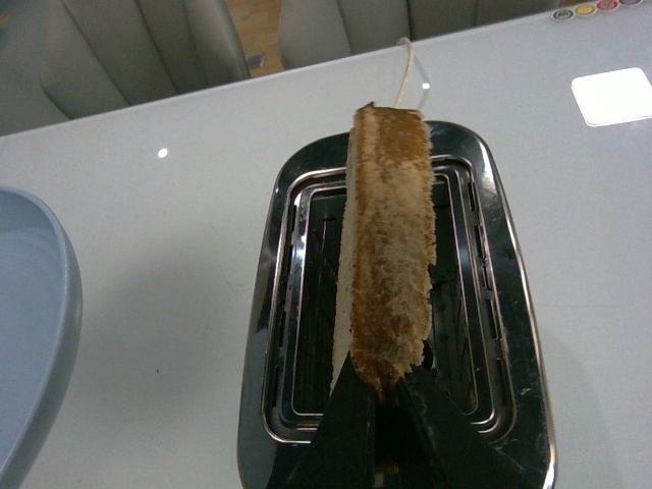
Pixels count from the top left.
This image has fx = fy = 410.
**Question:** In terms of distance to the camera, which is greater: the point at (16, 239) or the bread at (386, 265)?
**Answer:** The point at (16, 239).

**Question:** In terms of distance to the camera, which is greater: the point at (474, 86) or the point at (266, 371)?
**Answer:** The point at (474, 86).

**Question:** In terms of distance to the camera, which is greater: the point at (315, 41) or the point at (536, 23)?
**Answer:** The point at (315, 41).

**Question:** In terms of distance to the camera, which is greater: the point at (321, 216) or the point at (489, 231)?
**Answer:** The point at (321, 216).

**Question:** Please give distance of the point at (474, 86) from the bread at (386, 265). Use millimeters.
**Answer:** About 545 mm.

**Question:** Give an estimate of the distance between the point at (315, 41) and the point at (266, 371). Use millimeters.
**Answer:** About 687 mm.

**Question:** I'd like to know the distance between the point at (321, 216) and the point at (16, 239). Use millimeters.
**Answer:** About 185 mm.

